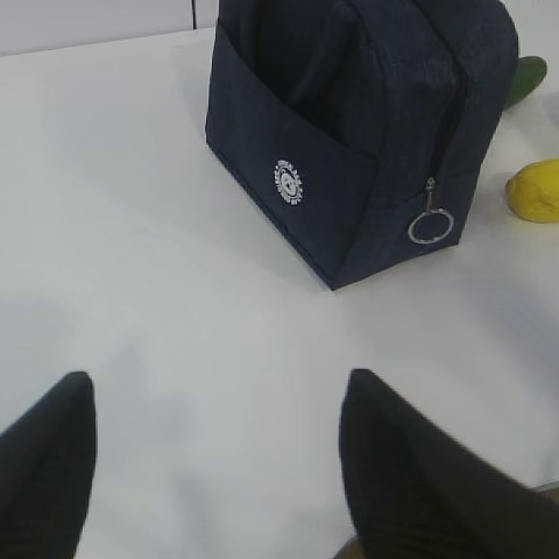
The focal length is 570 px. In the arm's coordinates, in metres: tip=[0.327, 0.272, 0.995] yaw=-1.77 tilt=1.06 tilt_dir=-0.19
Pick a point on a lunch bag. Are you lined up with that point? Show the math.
Lunch bag: pixel (358, 122)
Where the gripper would land if it went straight down: below the image
Offset right in the image ≈ 0.089 m
Offset up in the image ≈ 0.240 m
Image right, in the arm's axes = (cos(yaw), sin(yaw)) = (cos(-1.77), sin(-1.77)) = (-0.198, -0.980)
Image up, in the arm's axes = (-sin(yaw), cos(yaw)) = (0.980, -0.198)
Move = offset right × image right + offset up × image up = 0.089 × (-0.198, -0.980) + 0.240 × (0.980, -0.198) = (0.218, -0.135) m
Target = tip + move = (0.327, 0.272) + (0.218, -0.135) = (0.545, 0.137) m
Distance to move = √(0.218² + (-0.135)²) = 0.256 m
Lined up (within 0.02 m)? 0.256 ≥ 0.02, so no
